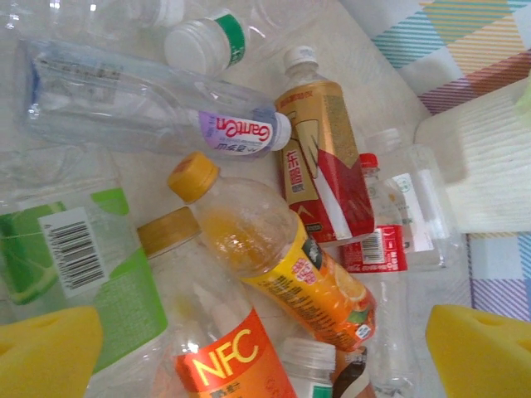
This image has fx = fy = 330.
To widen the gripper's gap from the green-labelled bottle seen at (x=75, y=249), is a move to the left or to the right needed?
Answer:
right
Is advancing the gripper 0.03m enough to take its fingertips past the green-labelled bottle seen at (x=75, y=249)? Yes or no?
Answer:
no
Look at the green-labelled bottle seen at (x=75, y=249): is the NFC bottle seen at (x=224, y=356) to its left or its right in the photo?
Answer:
right
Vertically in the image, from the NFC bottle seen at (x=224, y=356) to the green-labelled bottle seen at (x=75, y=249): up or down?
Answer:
up
